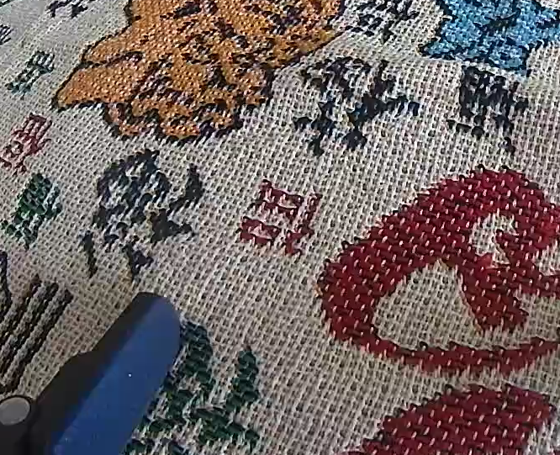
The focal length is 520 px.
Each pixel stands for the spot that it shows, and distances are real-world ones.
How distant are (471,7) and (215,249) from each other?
0.370ft

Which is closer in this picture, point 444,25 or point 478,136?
point 478,136

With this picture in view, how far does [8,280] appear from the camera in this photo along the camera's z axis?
0.134 metres

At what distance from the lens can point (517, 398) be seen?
96mm

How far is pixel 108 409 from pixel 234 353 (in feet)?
0.116

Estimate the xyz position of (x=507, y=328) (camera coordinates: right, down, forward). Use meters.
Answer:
(0.048, 0.023, 0.103)

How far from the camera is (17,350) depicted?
0.123 meters

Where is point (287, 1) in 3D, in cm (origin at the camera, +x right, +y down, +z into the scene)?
(0.0, -7.7, 16.6)

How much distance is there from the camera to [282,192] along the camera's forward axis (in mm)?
131

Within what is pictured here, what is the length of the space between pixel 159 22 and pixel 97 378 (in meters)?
0.131

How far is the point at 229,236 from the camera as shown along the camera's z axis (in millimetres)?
128

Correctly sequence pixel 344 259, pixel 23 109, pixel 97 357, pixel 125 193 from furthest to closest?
pixel 23 109, pixel 125 193, pixel 344 259, pixel 97 357

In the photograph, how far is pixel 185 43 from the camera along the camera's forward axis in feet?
0.538

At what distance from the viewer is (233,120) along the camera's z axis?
0.144 metres

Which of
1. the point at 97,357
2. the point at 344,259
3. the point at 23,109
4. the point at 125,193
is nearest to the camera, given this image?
the point at 97,357

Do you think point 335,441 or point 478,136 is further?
point 478,136

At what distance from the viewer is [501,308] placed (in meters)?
0.106

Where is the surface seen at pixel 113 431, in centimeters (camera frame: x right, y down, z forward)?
(-3.1, 3.7, 8.6)

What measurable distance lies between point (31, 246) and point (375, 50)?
0.378ft

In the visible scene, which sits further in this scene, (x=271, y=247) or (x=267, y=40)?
(x=267, y=40)

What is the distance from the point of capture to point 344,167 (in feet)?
0.425

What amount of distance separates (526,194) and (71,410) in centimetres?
10.9

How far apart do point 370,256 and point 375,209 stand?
0.040 ft
